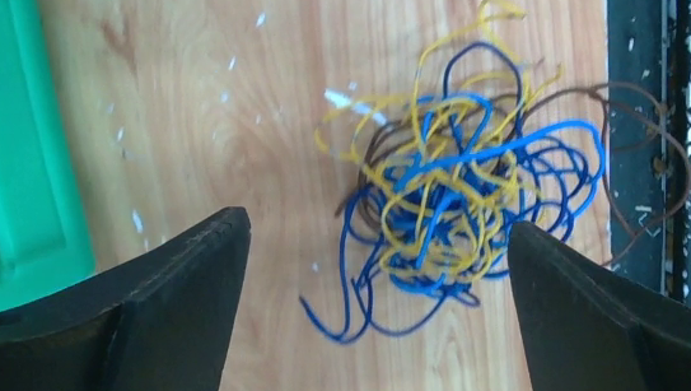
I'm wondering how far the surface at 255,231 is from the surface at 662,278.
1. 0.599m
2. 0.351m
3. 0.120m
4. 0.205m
4.
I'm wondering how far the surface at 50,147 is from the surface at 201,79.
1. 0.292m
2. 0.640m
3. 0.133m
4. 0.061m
4.
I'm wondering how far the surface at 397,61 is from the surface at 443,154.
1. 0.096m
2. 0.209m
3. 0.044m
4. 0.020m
3.
